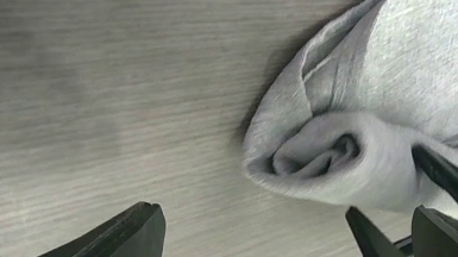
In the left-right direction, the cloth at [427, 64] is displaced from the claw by 7.3 centimeters to the right.
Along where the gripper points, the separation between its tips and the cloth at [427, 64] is 11.2 centimeters.
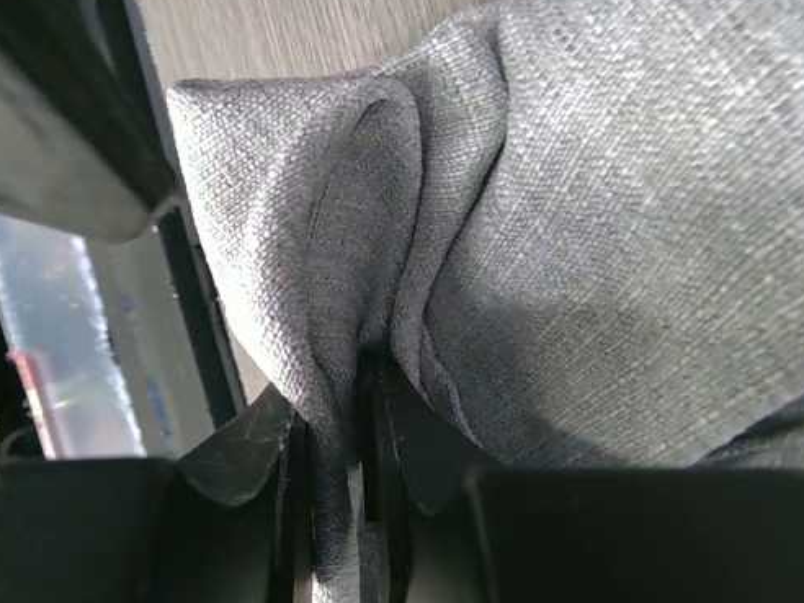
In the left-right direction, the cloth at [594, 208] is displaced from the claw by 3.6 centimeters to the right.
